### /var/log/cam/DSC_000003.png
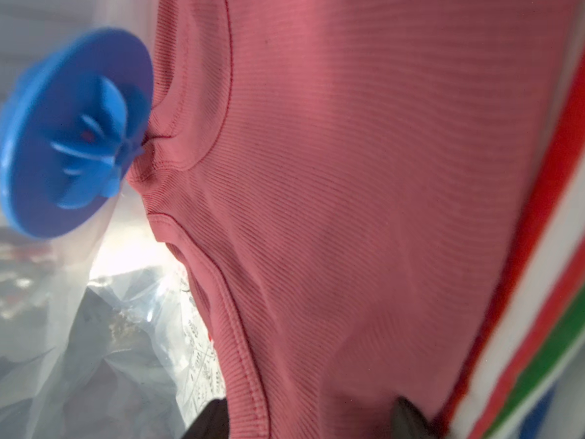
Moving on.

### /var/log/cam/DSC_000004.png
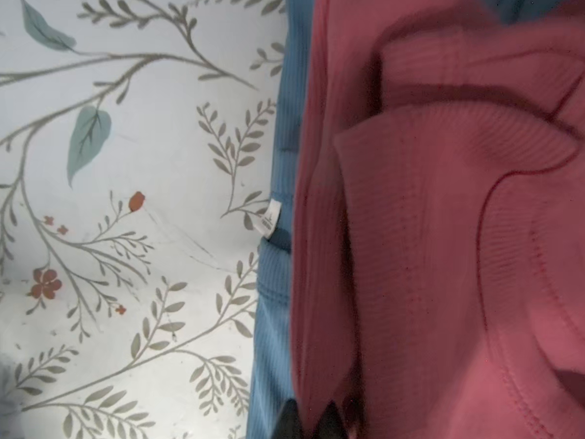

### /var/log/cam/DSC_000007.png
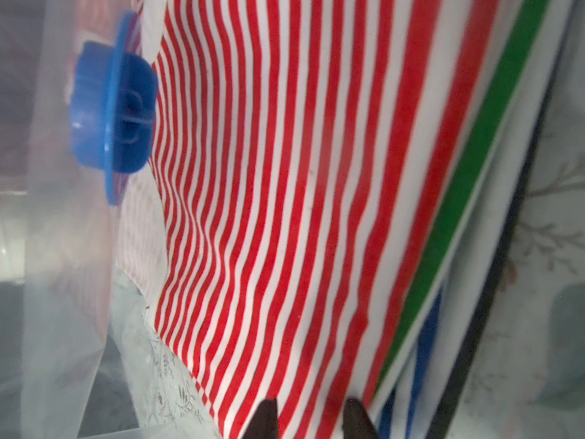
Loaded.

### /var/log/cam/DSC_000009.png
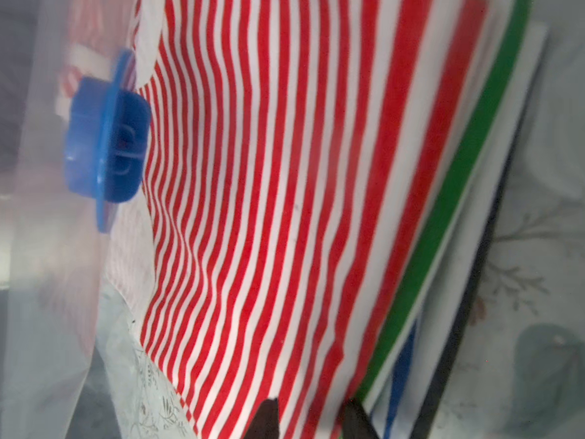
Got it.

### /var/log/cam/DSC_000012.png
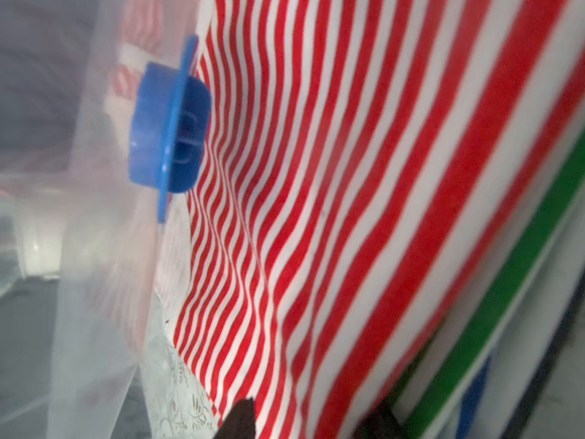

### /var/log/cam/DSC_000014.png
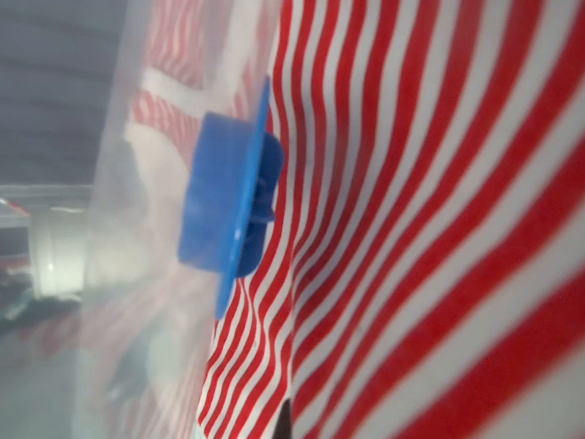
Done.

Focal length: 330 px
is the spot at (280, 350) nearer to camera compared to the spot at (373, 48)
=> No.
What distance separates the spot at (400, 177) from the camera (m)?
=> 0.092m or so.
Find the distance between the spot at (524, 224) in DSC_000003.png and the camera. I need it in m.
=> The spot at (524, 224) in DSC_000003.png sits about 0.066m away.
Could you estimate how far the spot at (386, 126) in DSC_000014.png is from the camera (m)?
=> 0.097m or so.
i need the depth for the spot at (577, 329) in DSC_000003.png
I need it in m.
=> I'd estimate 0.062m.
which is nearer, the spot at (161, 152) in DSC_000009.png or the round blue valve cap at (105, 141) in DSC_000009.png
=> The round blue valve cap at (105, 141) in DSC_000009.png.
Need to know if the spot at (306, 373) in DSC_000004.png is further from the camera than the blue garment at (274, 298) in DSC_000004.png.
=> No.
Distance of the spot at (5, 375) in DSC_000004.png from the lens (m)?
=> About 0.147m.
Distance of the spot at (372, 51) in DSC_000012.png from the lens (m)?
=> I'd estimate 0.095m.
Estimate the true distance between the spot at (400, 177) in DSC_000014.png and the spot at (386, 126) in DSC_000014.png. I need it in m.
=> Somewhere around 0.016m.
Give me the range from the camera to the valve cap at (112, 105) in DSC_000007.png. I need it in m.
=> It's roughly 0.088m from the lens.
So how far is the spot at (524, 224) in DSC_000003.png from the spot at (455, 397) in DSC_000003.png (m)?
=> approx 0.045m
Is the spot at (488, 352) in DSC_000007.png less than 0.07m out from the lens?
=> No.
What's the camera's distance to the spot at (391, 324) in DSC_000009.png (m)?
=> Maybe 0.085m.
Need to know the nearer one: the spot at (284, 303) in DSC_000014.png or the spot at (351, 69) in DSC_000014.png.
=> The spot at (351, 69) in DSC_000014.png is nearer.
